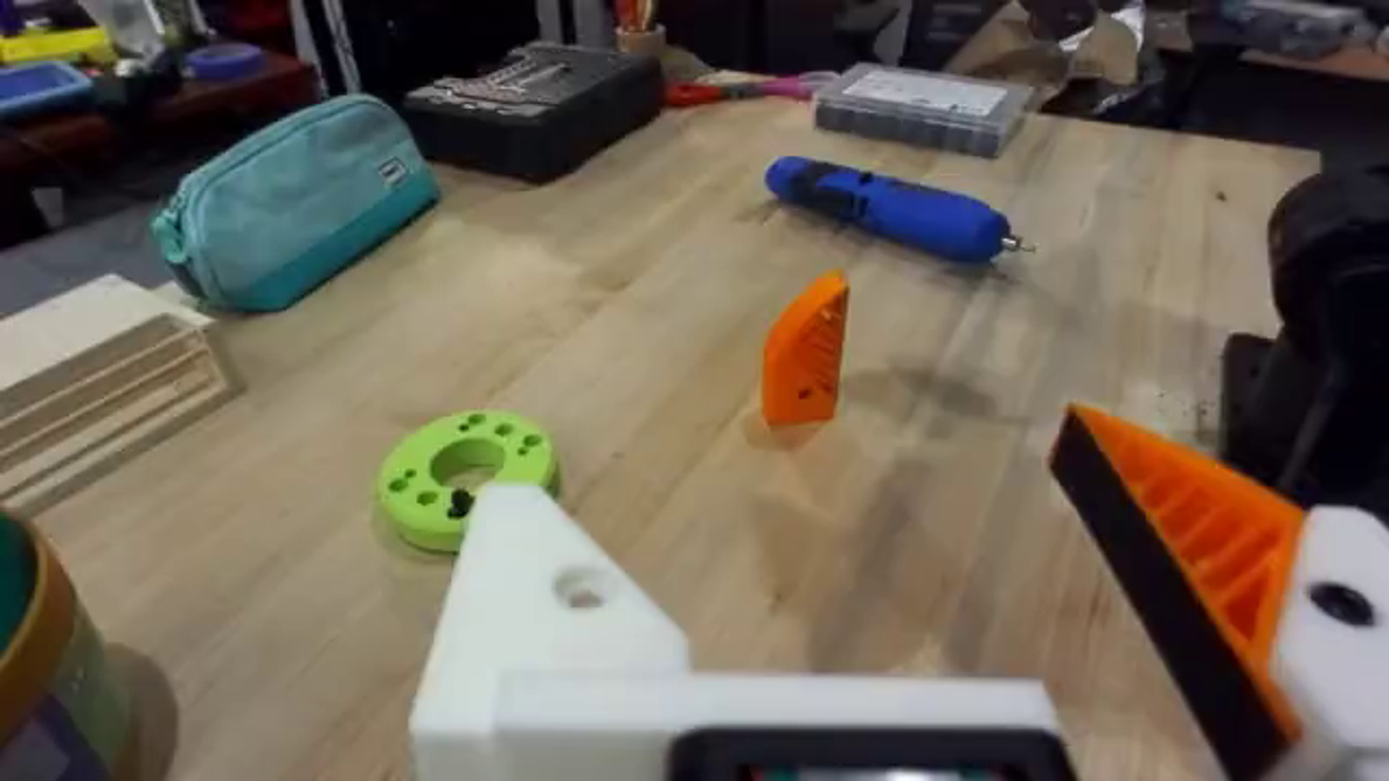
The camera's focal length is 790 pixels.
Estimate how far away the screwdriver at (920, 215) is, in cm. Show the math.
Physical size ≈ 21.5 cm
Edges: (771, 165), (1026, 251)
Apparent size = √((1026 - 771)² + (251 - 165)²) = 269 px
Depth = focal length × physical size / apparent size = 790 × 21.5 / 269 = 63.1 cm
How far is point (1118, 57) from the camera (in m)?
1.391
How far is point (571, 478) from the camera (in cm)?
42.3
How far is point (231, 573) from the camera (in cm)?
37.5
